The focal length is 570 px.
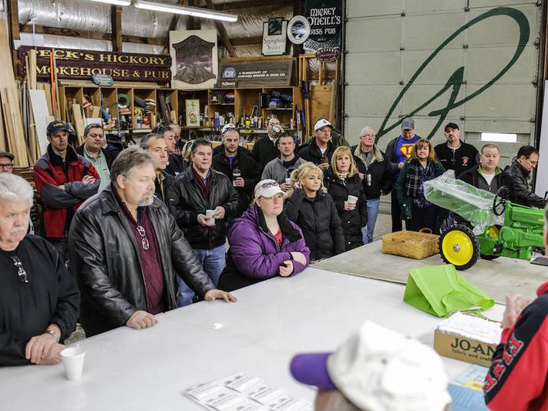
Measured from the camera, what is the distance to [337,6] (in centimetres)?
988

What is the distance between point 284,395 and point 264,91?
9.40 m

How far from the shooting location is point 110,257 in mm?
2958

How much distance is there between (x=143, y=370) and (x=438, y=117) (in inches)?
307

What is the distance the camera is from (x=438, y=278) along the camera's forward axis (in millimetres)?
3116

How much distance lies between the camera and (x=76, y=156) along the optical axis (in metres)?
5.31

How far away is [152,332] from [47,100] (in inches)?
299

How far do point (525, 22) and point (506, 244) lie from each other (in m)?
5.39

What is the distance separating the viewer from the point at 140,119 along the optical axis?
10.9 metres

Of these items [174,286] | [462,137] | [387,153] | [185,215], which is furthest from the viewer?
[462,137]

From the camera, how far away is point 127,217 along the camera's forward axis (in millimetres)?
3029

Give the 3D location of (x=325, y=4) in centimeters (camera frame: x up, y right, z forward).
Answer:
(351, 90, 1000)

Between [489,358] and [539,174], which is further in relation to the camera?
[539,174]

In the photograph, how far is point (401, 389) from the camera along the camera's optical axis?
0.85m

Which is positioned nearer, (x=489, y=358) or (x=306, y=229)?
(x=489, y=358)

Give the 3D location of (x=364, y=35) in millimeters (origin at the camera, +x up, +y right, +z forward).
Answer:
(2890, 1537, 9748)

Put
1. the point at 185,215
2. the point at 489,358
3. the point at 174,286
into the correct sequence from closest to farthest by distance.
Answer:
the point at 489,358 → the point at 174,286 → the point at 185,215

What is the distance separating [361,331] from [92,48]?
10967 millimetres

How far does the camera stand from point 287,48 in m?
11.0

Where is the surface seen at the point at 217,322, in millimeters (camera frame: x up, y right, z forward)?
(-574, -275, 2820)

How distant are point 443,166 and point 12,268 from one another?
538 centimetres

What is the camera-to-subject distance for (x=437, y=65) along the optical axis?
9.07 metres

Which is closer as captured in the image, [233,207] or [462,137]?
[233,207]
